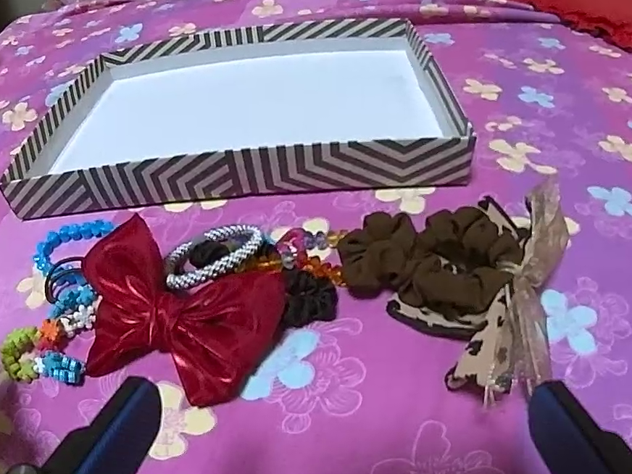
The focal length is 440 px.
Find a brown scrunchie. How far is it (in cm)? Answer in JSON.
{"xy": [375, 254], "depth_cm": 20.6}
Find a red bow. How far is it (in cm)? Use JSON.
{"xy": [217, 330], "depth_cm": 19.3}
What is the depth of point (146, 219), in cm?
26.6
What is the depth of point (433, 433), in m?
0.171
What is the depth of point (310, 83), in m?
0.371
